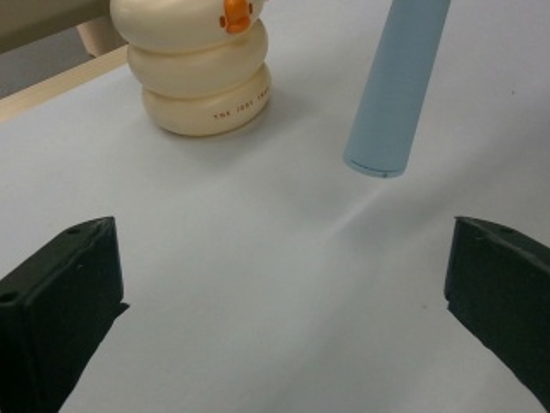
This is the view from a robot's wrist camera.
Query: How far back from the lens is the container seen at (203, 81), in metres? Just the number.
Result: 0.245
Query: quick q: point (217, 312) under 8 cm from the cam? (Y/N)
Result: N
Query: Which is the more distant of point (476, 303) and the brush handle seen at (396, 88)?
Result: brush handle seen at (396, 88)
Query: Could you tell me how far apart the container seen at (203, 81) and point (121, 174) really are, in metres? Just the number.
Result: 0.089
